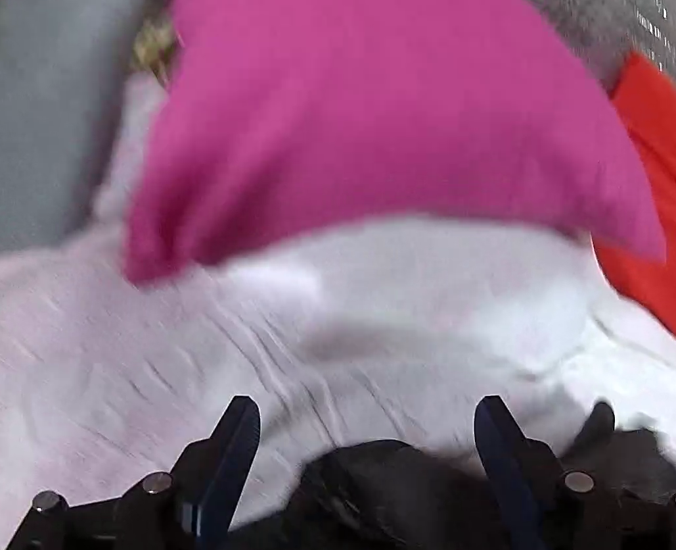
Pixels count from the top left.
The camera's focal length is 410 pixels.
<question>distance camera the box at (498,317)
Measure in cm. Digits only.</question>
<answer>can't see any box</answer>
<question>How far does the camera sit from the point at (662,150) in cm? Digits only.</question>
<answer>40.3</answer>
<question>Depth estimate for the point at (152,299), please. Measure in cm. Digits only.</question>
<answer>22.7</answer>
